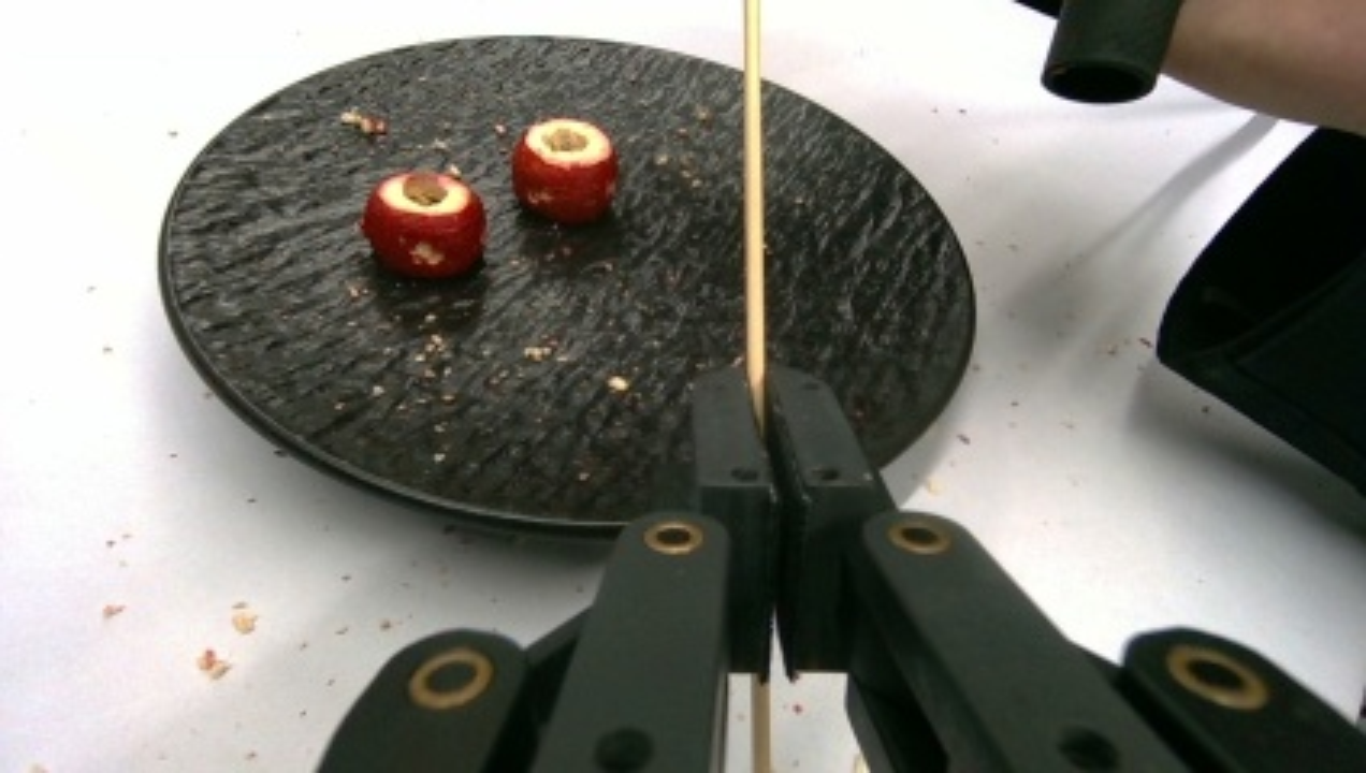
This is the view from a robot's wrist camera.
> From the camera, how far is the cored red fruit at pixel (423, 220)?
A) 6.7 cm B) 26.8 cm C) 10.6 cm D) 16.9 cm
D
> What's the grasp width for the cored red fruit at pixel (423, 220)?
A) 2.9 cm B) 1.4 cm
A
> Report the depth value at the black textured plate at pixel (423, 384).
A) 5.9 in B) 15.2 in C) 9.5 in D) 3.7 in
A
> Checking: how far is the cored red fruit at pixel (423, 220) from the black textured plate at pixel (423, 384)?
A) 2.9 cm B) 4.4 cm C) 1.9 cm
B
